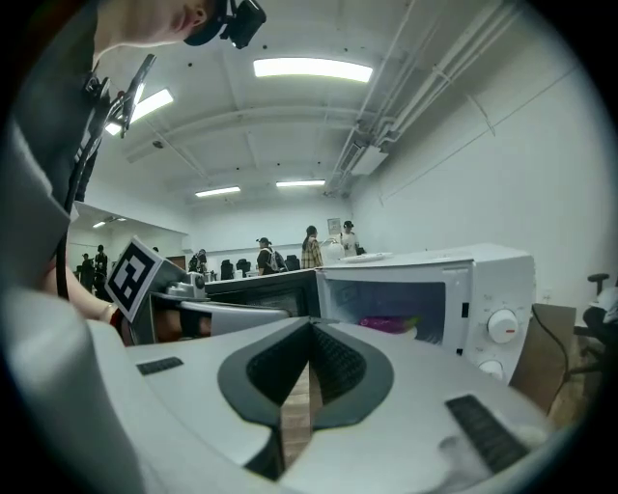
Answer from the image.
**Question:** Which is farther from the spot the photo was taken from, the point at (298, 184) or the point at (264, 229)? Reply in plain English.
**Answer:** Farther: the point at (264, 229)

**Question:** Which is farther from the spot the photo was taken from, the point at (243, 156) or the point at (311, 189)? Reply in plain English.
**Answer:** Farther: the point at (311, 189)

**Question:** Which is farther from the spot the photo was taken from, the point at (200, 157) or the point at (210, 235)? Reply in plain English.
**Answer:** Farther: the point at (210, 235)

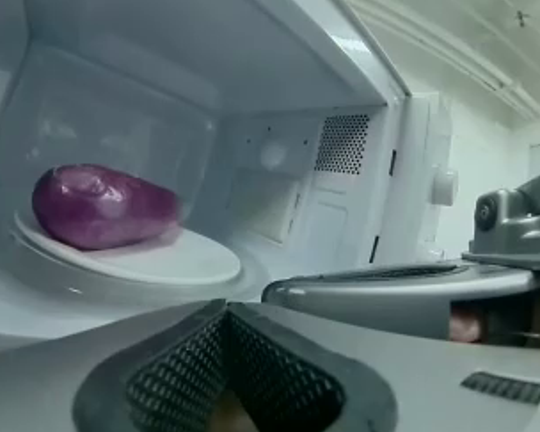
**Question:** Which is farther from the spot the photo was taken from, the point at (22, 70) or the point at (267, 315)? Reply in plain English.
**Answer:** Farther: the point at (22, 70)

**Question:** Which is farther from the spot the photo was taken from, the point at (118, 136) or the point at (469, 191)? Reply in plain English.
**Answer:** Farther: the point at (469, 191)

**Question:** Which is farther from the spot the photo was taken from, the point at (146, 169) or the point at (267, 255)? Reply in plain English.
**Answer:** Farther: the point at (146, 169)

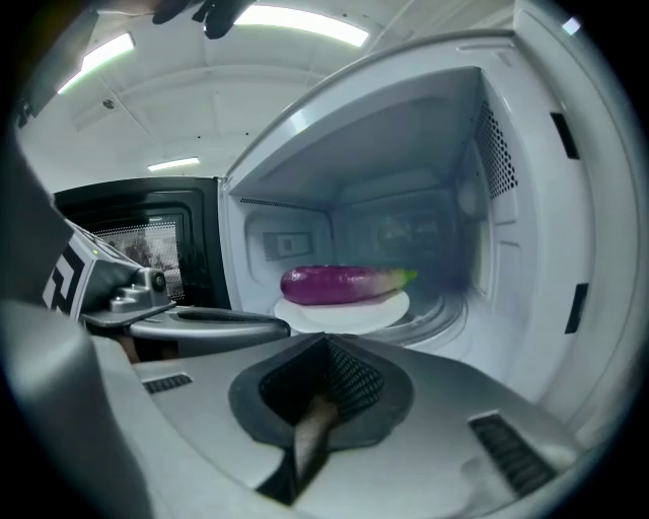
**Question:** Which is farther from the spot the photo was taken from, the point at (294, 226) or the point at (395, 123)? Reply in plain English.
**Answer:** Farther: the point at (294, 226)

**Question:** Which is farther from the spot the photo was taken from, the point at (455, 208) or the point at (319, 222)? Reply in plain English.
**Answer:** Farther: the point at (319, 222)

**Question:** Which is farther from the spot the photo was taken from, the point at (443, 214) or the point at (212, 194)? Reply in plain English.
**Answer:** Farther: the point at (443, 214)

